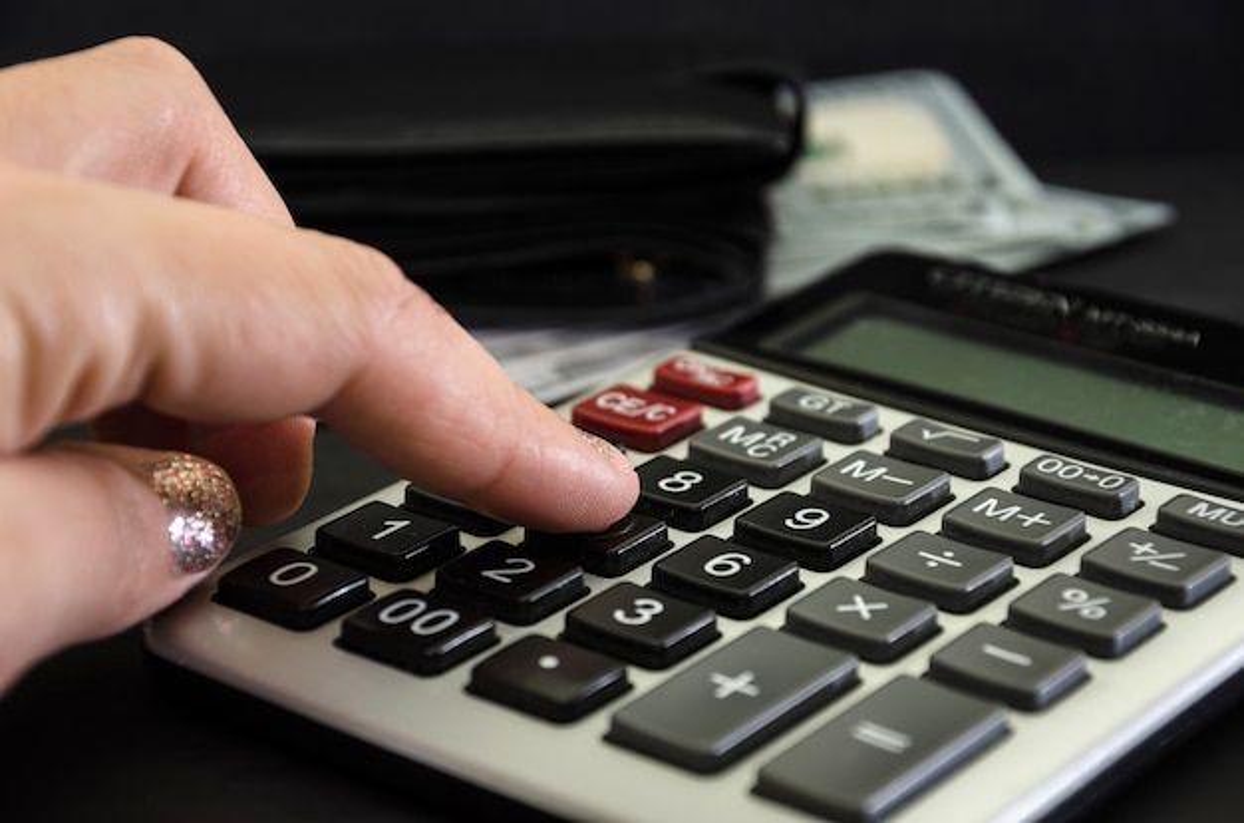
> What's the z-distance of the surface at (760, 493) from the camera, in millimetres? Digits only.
388
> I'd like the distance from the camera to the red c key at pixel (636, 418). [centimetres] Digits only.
40.6
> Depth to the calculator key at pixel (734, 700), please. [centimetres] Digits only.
33.4
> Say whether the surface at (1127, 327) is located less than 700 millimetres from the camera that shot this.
Yes.
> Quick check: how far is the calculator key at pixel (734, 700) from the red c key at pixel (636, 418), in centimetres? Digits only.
7.9
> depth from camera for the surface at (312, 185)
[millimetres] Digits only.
491
